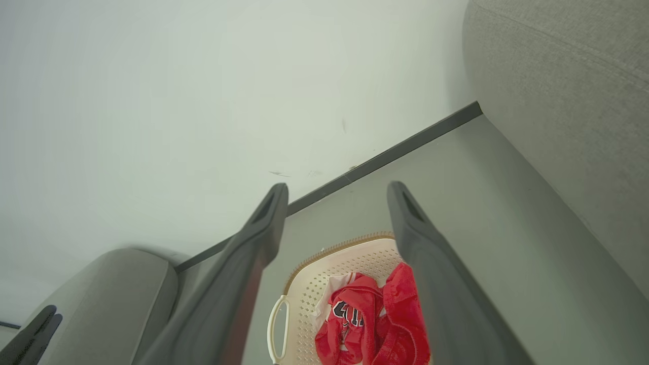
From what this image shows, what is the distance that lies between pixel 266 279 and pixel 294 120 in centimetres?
50.5

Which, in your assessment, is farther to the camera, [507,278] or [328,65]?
[328,65]

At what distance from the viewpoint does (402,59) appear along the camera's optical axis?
0.520m

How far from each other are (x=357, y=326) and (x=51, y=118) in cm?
86.4

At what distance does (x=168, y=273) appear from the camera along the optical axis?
1026mm

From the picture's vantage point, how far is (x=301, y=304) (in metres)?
0.511

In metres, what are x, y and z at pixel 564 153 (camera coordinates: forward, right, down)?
(0.252, 0.247, -0.027)

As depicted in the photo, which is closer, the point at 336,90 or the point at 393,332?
the point at 393,332

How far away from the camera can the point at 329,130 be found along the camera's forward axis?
2.123ft

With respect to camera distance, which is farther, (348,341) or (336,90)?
(336,90)

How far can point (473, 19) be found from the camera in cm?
34.8

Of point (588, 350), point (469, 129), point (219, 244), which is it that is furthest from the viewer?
point (219, 244)

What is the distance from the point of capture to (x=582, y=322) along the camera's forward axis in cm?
32.7

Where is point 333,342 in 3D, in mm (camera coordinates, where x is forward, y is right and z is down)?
(462, 14, 304)

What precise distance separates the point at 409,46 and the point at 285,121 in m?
0.321

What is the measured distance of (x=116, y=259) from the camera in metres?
0.941

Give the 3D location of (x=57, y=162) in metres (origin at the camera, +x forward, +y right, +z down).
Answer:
(0.700, -0.791, -0.051)

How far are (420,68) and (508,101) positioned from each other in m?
0.252

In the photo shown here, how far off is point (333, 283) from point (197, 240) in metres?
0.728

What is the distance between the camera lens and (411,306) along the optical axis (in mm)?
406

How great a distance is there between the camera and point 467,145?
0.605 m

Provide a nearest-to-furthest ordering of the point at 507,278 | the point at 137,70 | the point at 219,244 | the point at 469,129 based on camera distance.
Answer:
the point at 507,278, the point at 137,70, the point at 469,129, the point at 219,244

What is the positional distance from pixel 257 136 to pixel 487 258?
0.576 meters
